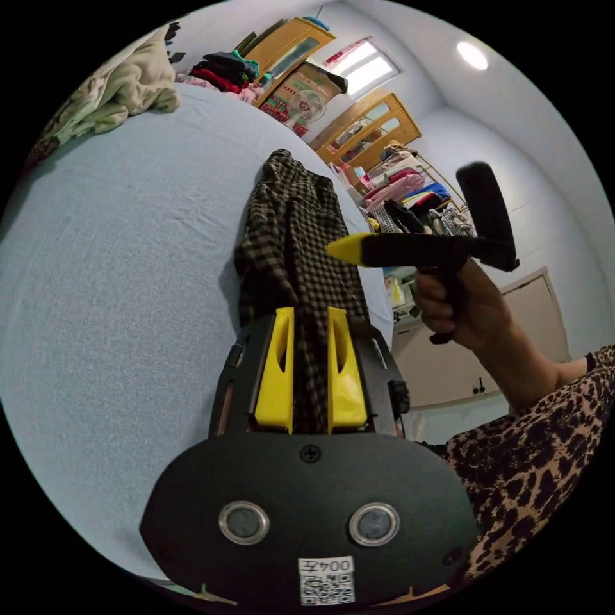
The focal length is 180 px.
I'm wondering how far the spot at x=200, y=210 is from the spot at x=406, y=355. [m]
Straight line: 2.599 m.
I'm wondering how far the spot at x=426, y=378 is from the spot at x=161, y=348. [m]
Straight line: 2.579 m.
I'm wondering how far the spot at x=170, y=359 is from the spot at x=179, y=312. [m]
Straight line: 0.050 m.
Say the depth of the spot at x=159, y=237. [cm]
Looks like 16.5 cm.
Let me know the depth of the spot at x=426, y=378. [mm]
That's 1955 mm.
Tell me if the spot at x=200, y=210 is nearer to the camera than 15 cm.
nope
